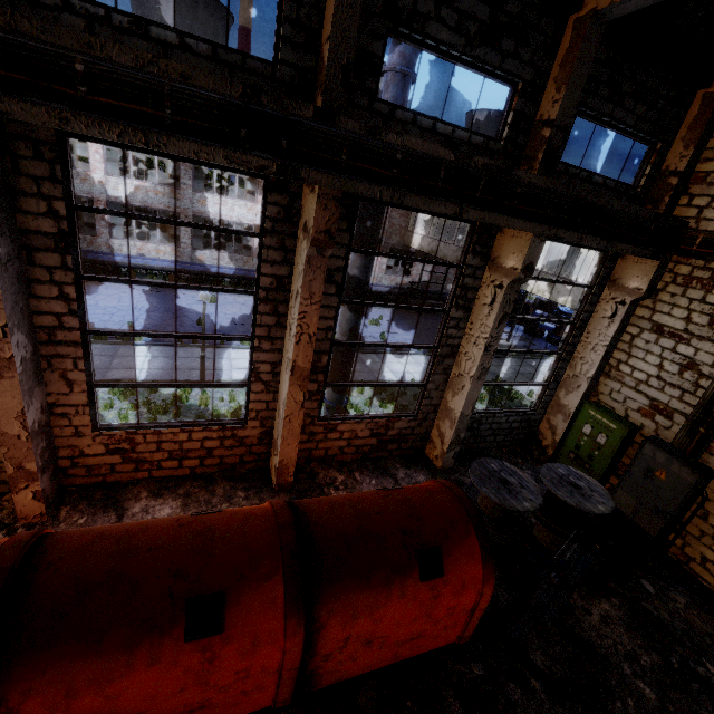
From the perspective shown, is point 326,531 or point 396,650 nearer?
point 326,531

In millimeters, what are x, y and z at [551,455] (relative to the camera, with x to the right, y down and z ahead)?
(6258, 3174, 11477)

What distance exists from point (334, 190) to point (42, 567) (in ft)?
19.6

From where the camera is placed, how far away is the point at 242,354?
15.3 meters

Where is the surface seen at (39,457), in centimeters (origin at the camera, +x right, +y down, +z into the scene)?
(-548, 174, 616)

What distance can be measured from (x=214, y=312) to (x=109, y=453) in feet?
42.2

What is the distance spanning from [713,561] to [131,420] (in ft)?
48.9

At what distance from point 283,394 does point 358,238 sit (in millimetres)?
3870

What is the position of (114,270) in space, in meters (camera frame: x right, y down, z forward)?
(-14.23, -5.07, 20.94)

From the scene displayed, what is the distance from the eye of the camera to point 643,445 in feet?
29.5

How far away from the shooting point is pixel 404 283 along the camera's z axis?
1182 inches

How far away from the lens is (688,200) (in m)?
8.69

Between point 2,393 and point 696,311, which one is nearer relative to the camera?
point 2,393

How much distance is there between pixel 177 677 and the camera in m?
3.87

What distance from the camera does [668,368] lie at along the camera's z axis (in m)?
8.97

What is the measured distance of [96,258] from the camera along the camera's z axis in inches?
794

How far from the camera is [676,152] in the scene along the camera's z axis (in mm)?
8609

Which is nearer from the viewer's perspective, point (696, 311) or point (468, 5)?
point (468, 5)

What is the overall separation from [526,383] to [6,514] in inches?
489

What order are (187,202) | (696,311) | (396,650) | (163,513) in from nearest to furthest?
(396,650) → (163,513) → (696,311) → (187,202)

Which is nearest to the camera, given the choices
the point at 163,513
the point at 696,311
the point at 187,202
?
the point at 163,513

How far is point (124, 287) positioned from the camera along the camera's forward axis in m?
20.0

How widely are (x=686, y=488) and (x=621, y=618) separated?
3384mm
